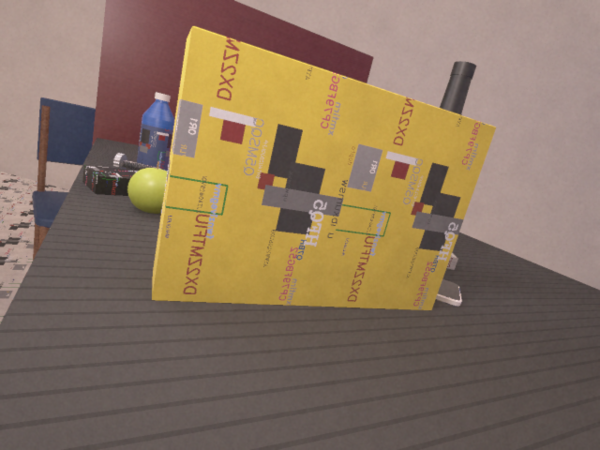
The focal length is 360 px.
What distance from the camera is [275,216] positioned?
0.307 m

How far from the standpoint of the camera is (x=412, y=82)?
2.668 metres

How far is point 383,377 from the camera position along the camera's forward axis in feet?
0.871

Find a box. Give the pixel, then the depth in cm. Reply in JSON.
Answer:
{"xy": [108, 180], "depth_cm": 54.7}

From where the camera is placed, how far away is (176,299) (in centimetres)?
29.9

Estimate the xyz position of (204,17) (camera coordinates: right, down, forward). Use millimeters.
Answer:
(-309, -675, 1167)

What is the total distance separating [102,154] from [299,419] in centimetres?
88.1

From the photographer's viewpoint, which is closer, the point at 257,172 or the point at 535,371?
the point at 257,172

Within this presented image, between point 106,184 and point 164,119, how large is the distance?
0.869 feet

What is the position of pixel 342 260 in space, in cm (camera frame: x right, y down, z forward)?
(4.1, 3.4, 34.5)

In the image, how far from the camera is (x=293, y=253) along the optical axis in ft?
1.063

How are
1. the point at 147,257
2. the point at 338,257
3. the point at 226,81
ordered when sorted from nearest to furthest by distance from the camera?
1. the point at 226,81
2. the point at 338,257
3. the point at 147,257

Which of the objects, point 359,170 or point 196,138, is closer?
point 196,138

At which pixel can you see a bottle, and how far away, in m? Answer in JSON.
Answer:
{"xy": [157, 133], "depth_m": 0.759}

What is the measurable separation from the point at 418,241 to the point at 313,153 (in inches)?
5.99

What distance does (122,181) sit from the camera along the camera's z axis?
0.562m

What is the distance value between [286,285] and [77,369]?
0.173 metres

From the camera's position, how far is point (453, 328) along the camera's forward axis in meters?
0.377

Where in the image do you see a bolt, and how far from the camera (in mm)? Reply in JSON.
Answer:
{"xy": [124, 163], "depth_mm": 721}

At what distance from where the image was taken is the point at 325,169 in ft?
1.016
